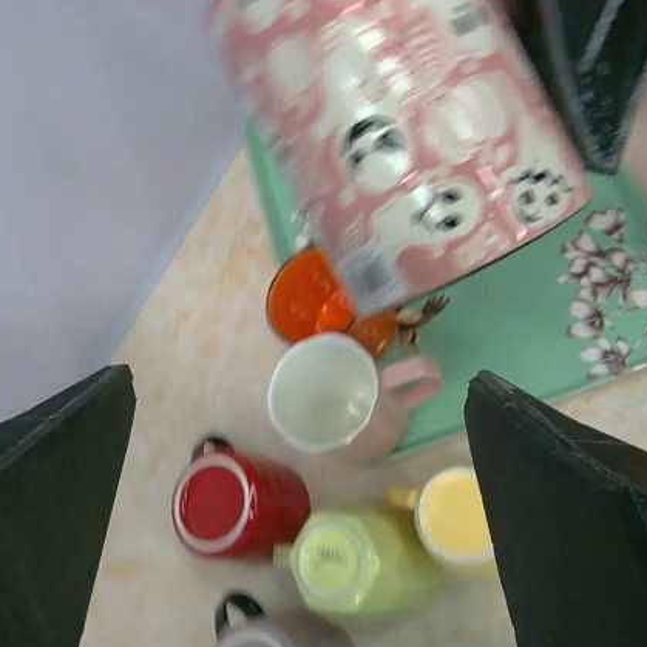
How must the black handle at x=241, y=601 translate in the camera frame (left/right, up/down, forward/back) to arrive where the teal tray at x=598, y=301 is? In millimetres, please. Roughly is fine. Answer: 278 mm to the right / 243 mm up / 25 mm back.
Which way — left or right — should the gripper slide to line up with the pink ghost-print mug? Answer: Right.
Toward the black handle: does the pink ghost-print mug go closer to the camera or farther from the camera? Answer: Farther.
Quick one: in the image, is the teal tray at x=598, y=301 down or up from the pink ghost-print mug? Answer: Down.
